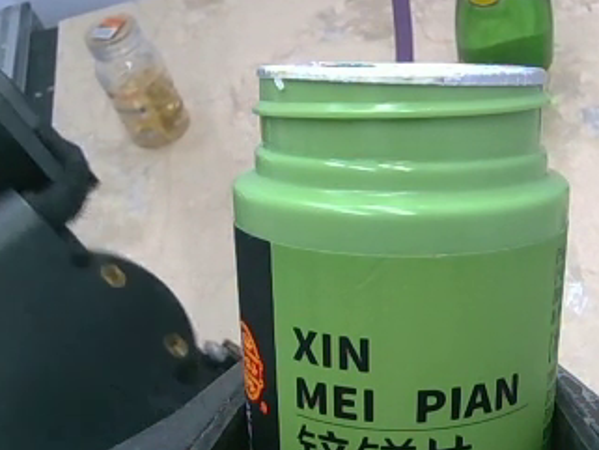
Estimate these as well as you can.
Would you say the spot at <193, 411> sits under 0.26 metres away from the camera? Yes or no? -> Yes.
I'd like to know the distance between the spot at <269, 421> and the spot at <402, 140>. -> About 43 millimetres.
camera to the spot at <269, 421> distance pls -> About 103 millimetres.
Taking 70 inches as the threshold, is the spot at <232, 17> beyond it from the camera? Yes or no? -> No.
